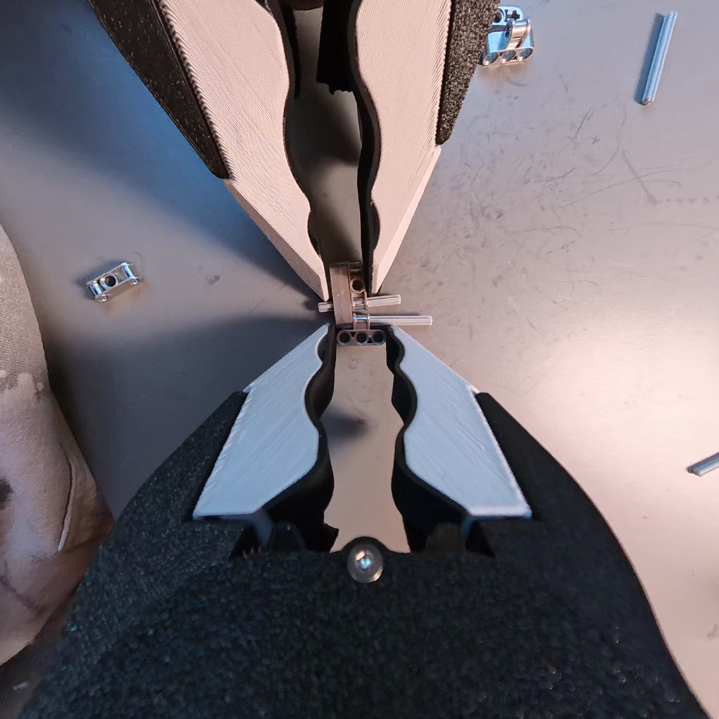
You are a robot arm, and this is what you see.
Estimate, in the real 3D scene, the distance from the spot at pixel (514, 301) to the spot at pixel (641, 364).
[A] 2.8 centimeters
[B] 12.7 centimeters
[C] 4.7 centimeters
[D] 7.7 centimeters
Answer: D
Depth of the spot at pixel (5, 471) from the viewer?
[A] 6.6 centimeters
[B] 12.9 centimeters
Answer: B
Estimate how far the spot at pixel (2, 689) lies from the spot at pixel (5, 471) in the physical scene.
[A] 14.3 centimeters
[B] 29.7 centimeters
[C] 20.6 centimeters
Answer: A
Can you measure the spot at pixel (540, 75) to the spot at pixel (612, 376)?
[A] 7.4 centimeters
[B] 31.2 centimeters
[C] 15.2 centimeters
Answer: C
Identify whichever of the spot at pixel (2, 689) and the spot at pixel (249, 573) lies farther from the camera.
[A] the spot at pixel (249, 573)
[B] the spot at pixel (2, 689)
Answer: B
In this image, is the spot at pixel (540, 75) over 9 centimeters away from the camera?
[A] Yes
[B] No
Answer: A
